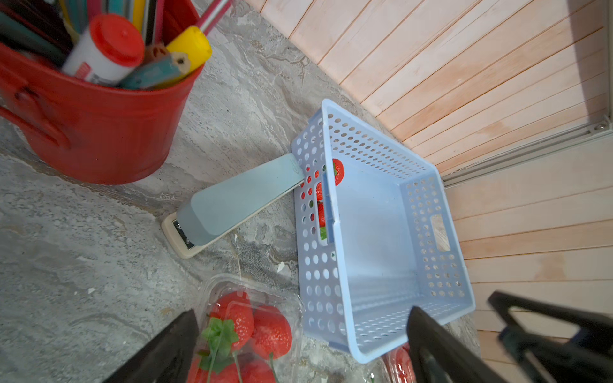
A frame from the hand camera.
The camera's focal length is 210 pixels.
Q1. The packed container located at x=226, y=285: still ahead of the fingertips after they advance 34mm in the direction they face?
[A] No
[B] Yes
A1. [B]

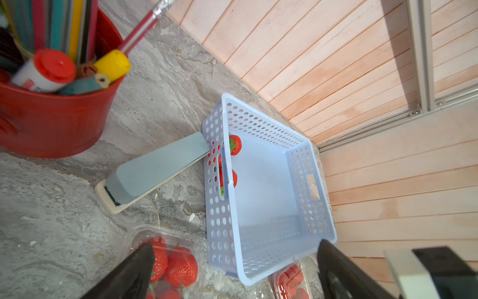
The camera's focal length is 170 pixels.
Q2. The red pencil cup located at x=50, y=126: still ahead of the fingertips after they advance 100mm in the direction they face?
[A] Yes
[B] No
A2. [B]

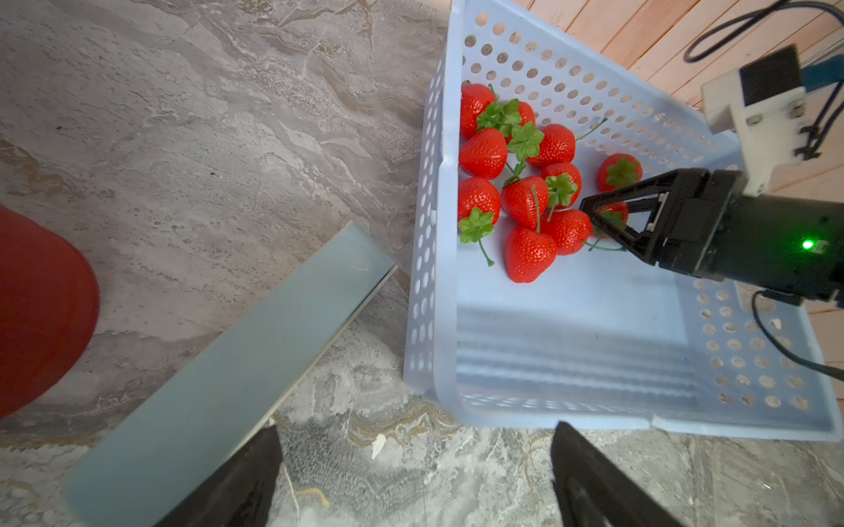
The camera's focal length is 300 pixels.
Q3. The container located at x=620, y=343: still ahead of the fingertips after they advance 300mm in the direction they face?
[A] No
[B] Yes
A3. [A]

